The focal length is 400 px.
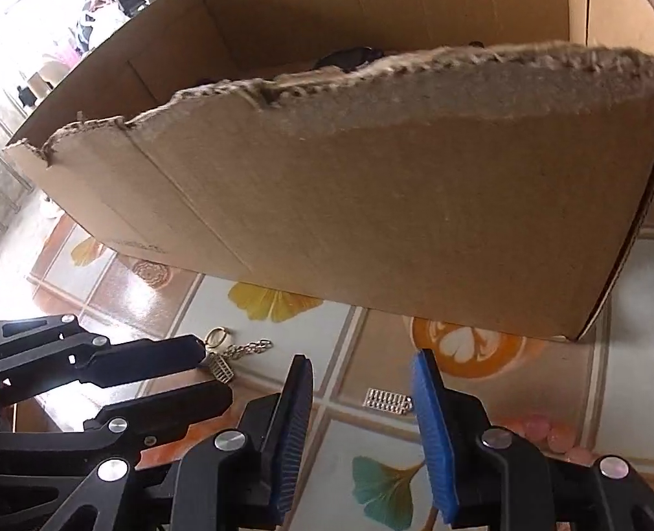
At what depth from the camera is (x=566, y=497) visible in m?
0.060

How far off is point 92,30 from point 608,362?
1851mm

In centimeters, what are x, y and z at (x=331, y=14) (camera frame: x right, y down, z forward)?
(0.0, -19.5, 26.8)

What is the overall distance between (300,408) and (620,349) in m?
0.115

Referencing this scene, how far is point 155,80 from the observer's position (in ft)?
0.890

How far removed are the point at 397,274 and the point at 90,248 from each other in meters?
0.267

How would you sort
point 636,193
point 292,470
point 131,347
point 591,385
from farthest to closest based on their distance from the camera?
1. point 131,347
2. point 591,385
3. point 292,470
4. point 636,193

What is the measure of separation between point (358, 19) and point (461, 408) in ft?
0.931

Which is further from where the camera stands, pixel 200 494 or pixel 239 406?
pixel 239 406

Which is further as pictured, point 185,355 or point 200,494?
point 185,355

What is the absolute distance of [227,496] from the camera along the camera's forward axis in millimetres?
66

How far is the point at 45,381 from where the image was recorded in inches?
5.10

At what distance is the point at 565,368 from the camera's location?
0.122m

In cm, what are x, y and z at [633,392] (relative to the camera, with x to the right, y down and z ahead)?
(10.7, 4.5, 10.5)

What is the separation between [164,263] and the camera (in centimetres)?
23.0

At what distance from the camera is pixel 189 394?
0.142m

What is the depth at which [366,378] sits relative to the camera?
0.149 m

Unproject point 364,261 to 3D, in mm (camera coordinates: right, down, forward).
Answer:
(12, -1, 128)

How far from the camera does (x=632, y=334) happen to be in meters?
0.115

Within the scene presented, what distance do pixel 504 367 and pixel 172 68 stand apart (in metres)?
0.314

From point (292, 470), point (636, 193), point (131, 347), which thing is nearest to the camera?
point (636, 193)

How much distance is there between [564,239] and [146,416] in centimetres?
14.1
